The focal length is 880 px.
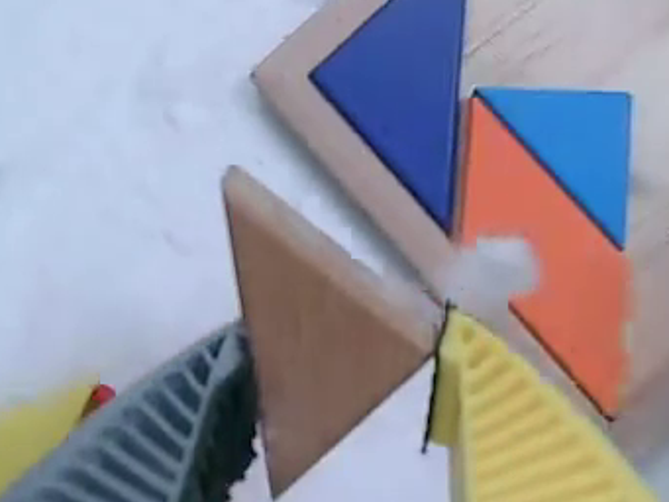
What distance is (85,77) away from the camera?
219mm

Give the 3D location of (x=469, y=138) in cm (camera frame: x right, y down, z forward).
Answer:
(3.1, -2.6, 20.4)

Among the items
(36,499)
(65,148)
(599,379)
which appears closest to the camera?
(36,499)

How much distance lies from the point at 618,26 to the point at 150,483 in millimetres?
157

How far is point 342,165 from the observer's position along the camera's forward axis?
0.687 feet

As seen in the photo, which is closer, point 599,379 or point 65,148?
point 599,379

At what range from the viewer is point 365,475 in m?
0.208

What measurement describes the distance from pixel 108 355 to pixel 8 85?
73 mm

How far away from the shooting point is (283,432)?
0.397ft

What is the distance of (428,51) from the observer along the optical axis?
206 mm

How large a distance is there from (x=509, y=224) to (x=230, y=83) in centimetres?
7.5

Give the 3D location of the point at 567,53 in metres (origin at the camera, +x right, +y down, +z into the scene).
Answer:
(0.054, -0.046, 0.204)

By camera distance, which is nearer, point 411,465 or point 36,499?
point 36,499

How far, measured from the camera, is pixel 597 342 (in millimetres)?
199

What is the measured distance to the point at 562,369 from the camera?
20.0 centimetres

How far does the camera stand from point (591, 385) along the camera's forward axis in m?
0.198

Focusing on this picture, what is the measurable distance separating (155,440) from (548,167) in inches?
5.00

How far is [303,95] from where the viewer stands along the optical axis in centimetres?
21.0

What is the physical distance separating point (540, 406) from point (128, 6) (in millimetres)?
155

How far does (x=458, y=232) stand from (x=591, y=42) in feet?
0.176

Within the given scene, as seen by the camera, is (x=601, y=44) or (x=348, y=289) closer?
(x=348, y=289)

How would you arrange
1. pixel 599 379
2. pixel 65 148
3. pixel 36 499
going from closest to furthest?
pixel 36 499 < pixel 599 379 < pixel 65 148

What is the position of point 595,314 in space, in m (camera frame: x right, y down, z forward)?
(0.058, 0.014, 0.199)
